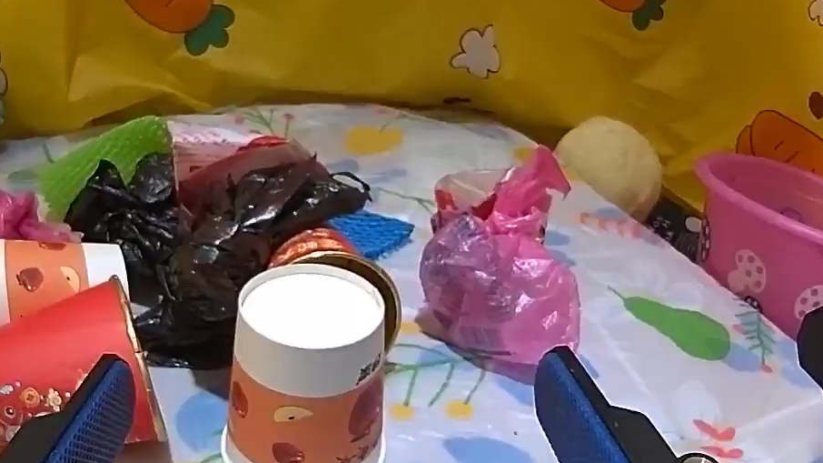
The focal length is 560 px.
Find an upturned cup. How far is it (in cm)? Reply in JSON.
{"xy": [302, 382], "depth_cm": 18.3}
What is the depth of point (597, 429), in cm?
7.9
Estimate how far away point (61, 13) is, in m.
0.456
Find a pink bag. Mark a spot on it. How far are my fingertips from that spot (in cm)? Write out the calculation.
Where the fingertips would meet: pixel (334, 358), depth ≈ 13.1 cm
Pink bag: pixel (495, 285), depth ≈ 27.0 cm
Forward = object depth - fingertip depth = 27.0 - 13.1 = 13.9 cm
Right of the fingertips ≈ 8.1 cm
Down from the fingertips ≈ 0.1 cm
Total distance = √(forward² + right² + down²) = √(13.9² + 8.1² + 0.1²) = 16.1 cm
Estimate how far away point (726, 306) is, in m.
0.333
